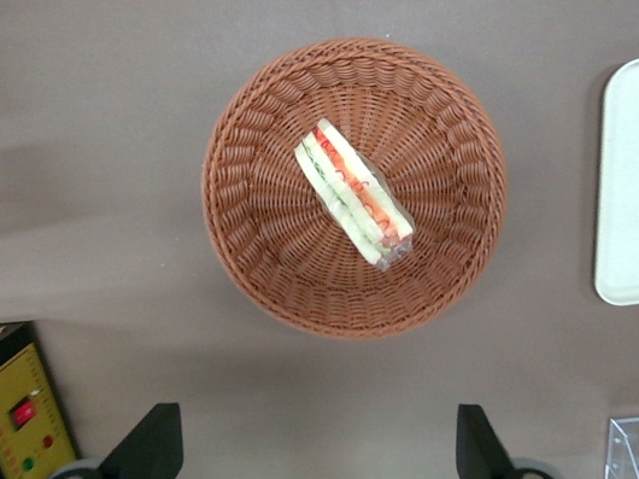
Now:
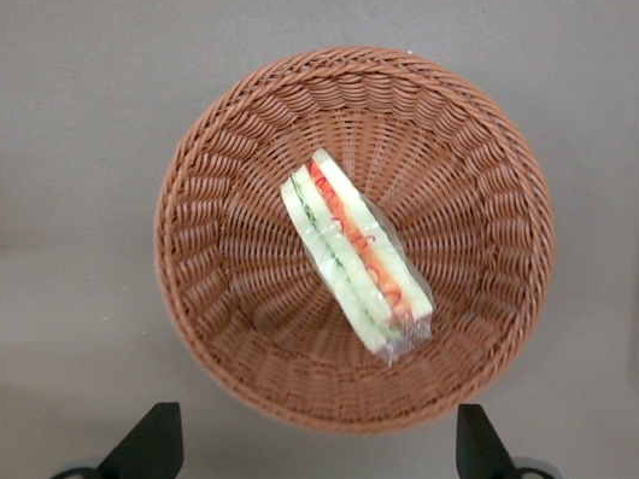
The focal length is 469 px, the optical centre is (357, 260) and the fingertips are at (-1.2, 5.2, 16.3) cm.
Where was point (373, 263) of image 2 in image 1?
[368, 201]
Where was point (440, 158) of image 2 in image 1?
[416, 119]
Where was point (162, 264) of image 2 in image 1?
[209, 216]
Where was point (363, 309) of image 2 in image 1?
[363, 234]
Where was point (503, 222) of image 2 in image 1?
[468, 166]
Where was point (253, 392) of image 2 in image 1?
[284, 311]
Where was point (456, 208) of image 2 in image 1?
[431, 157]
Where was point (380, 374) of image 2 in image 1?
[381, 293]
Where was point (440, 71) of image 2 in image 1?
[410, 53]
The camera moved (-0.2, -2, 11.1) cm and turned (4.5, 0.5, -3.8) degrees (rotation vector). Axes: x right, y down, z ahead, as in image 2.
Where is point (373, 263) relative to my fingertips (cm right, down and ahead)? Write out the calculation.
In image 1: (368, 201)
Lens distortion: small
With the camera's turn undone = (368, 201) rotated by (-4.5, -0.5, 3.8) degrees = (366, 239)
Parallax in y = 239 - 263 = -24 px
Pixels from centre = 239 - 260 = -21 px
Depth = (focal length · move down - pixels from centre · move ahead) / parallax = (469 · (-2) - (-21) · 11.1) / (-24) = (-938 - (-233.1)) / (-24) = -704.9 / (-24) = 29.4 cm
Right of the camera = (x - centre x) · depth / focal length = (373 - 357) · 29.4 / 469 = 1.0 cm
Down from the camera = (y - centre y) · depth / focal length = (263 - 260) · 29.4 / 469 = 0.2 cm
From the fingertips = (right, down, depth) - fingertips = (1.0, 0.2, 29.4) - (-1.2, 5.2, 16.3) = (2.2, -5.0, 13.1) cm
Between the fingers? no
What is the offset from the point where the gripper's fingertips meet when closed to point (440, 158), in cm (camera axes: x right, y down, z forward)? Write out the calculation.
In image 1: (416, 119)
Lens distortion: small, but the shift is too small to rely on once the turn is undone
Estimated depth ≈ 36.4 cm
Right of the camera = (x - centre x) · depth / focal length = (440 - 357) · 36.4 / 469 = 6.4 cm
Down from the camera = (y - centre y) · depth / focal length = (158 - 260) · 36.4 / 469 = -7.9 cm
From the fingertips = (right, down, depth) - fingertips = (6.4, -7.9, 36.4) - (-1.2, 5.2, 16.3) = (7.6, -13.1, 20.1) cm
Between the fingers? no
